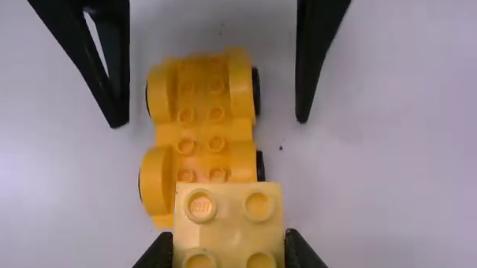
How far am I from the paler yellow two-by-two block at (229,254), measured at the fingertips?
My estimate: 0.9 centimeters.

